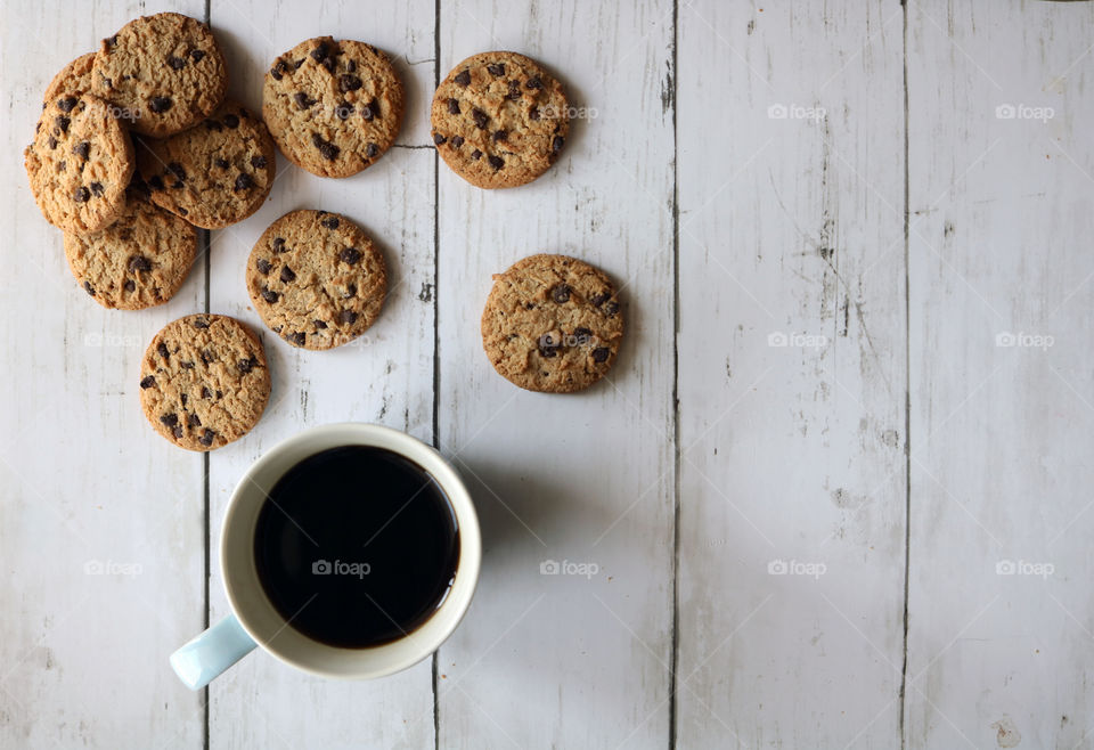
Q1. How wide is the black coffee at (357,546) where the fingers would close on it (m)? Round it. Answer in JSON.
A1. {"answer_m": 0.07}

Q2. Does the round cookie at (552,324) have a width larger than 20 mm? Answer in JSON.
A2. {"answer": true}

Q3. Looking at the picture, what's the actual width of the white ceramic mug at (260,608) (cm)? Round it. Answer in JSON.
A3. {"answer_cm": 9}

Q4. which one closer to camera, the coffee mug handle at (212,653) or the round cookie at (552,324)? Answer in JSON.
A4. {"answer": "coffee mug handle"}

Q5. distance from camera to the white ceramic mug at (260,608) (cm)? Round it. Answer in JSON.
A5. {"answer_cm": 34}

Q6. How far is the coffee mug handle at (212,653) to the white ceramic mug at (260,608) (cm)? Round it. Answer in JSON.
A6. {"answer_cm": 2}

